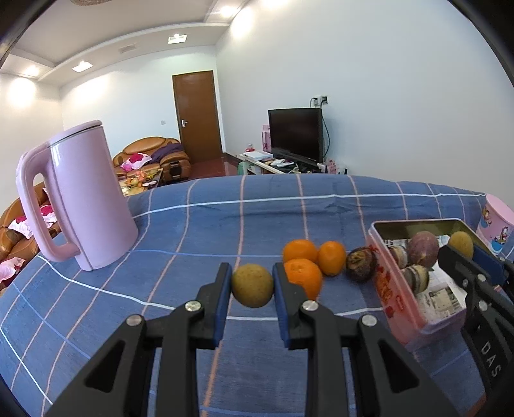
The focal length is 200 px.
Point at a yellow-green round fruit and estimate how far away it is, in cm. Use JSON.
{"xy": [252, 287], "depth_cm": 10.3}
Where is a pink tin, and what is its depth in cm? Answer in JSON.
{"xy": [390, 295], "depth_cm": 14.2}
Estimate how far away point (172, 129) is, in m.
3.498
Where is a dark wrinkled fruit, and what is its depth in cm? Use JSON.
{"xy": [361, 265], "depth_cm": 18.0}
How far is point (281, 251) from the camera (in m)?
0.246
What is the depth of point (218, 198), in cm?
30.3
